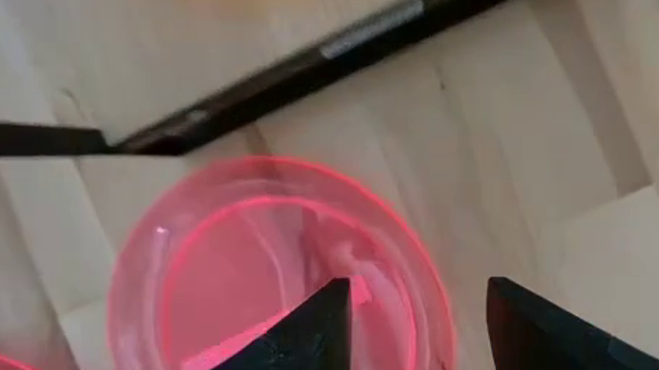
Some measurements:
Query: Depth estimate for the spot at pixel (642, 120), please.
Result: 16.8cm.
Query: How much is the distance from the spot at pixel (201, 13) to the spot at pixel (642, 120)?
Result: 18.7cm.
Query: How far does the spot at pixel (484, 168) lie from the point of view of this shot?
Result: 18.5cm.
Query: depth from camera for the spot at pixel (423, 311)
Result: 19.4cm.
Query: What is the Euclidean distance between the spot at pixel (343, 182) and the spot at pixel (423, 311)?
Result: 6.4cm.
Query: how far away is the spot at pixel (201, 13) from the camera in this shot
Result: 21.9cm.
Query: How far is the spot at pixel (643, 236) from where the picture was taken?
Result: 16.9cm.
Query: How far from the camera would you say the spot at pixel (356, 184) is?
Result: 20.1cm.
